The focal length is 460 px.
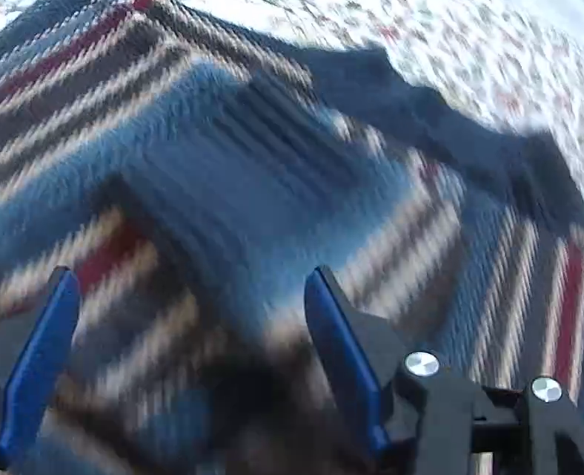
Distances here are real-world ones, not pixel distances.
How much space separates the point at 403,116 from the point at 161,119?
13.7 centimetres

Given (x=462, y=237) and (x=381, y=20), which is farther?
(x=381, y=20)

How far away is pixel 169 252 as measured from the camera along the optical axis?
18.1 centimetres

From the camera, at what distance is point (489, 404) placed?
0.273 ft

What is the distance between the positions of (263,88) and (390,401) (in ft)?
0.575

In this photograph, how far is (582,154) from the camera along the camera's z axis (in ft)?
0.960

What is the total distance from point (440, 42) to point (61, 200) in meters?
0.275

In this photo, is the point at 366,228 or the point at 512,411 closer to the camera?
the point at 512,411

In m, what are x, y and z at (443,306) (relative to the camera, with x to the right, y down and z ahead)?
(0.072, 0.033, 0.207)

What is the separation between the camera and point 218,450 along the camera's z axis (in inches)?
6.75

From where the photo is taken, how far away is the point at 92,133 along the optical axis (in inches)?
7.83

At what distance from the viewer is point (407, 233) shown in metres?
0.201

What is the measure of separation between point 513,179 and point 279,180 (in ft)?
0.504

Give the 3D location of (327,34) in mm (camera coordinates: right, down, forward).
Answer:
(28, -133, 285)

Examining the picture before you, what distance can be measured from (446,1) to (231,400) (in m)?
0.332

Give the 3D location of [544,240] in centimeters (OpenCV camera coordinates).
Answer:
(15.1, 0.7, 24.3)

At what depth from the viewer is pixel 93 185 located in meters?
0.189

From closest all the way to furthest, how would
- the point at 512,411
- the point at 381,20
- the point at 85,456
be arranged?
the point at 512,411 → the point at 85,456 → the point at 381,20

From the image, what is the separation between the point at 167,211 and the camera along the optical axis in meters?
0.186

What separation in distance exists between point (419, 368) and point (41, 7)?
27.5cm

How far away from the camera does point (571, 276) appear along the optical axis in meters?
0.235

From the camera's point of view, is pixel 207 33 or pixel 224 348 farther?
pixel 207 33

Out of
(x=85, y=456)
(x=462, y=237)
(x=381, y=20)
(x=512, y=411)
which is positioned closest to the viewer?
(x=512, y=411)
